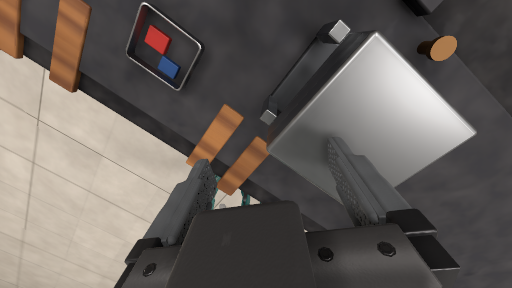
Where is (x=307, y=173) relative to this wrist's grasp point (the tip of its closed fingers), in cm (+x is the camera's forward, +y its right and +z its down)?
(0.8, 3.5, 1.0)

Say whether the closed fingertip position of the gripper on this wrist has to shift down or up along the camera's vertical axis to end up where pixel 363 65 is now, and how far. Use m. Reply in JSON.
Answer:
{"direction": "up", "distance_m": 0.066}

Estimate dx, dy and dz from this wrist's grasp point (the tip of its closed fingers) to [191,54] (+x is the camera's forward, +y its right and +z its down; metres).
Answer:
(0.124, -0.105, -0.147)

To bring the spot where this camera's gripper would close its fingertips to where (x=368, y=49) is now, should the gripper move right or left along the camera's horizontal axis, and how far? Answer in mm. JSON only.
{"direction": "right", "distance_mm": 59}

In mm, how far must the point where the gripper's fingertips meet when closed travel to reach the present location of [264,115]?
87

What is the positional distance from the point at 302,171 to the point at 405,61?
10.3 centimetres

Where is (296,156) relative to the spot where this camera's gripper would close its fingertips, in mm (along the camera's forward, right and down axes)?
(1, 24, -5)

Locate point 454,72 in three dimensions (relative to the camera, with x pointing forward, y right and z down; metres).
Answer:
(0.259, 0.268, -0.097)

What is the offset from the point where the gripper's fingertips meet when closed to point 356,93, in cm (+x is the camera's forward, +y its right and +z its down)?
(-2.7, 5.8, -5.0)

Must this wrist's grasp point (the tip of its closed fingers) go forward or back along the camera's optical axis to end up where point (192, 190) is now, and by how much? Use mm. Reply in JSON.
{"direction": "back", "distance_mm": 35}

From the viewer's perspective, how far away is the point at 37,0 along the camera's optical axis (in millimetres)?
269

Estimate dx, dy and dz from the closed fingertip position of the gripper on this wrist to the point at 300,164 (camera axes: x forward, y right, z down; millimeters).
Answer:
(5, 28, 2)

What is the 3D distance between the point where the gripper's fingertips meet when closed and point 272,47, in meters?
0.186

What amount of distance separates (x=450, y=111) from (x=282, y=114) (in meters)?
0.118

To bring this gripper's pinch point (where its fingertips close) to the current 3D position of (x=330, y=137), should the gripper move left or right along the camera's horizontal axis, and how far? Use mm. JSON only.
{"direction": "right", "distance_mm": 47}

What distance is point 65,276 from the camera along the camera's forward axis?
2655 millimetres

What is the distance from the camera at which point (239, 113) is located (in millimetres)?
317

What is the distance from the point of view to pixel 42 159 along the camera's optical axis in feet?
5.381

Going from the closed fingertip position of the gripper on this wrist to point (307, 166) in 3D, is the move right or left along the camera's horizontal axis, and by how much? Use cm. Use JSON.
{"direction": "right", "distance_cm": 3.4}

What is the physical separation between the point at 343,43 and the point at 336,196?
129 millimetres
